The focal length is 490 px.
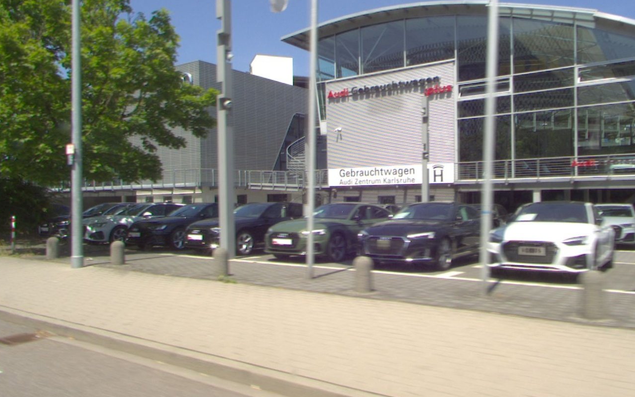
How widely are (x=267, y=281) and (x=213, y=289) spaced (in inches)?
33.0

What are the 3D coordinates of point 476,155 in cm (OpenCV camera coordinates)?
(866, -225, 2576)

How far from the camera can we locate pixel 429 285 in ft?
24.5

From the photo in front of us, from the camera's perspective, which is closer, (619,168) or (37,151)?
(37,151)

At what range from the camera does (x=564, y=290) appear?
6.94 meters

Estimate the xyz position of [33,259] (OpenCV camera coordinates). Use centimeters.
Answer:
(-644, 134, 1183)

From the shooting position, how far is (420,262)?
9.07m

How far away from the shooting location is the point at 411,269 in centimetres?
976

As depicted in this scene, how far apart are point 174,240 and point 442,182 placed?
15.0 meters

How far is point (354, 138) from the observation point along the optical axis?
2971 centimetres

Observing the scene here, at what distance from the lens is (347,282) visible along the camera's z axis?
793cm

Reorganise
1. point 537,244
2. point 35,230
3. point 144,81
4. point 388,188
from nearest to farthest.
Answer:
point 537,244 → point 144,81 → point 35,230 → point 388,188

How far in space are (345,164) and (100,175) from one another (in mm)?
18858

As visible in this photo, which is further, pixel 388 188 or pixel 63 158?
pixel 388 188

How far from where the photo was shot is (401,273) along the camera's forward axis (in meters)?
9.14

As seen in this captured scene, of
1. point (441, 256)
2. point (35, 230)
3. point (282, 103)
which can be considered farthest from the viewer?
point (282, 103)

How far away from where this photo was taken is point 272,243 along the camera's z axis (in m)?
11.4

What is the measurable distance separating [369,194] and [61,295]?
22512 millimetres

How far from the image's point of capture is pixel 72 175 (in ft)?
40.8

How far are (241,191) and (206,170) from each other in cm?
421

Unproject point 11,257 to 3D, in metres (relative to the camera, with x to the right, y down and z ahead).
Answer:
(-7.16, 1.35, 12.26)

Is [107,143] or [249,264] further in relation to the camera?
[107,143]

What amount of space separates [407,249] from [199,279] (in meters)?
3.72
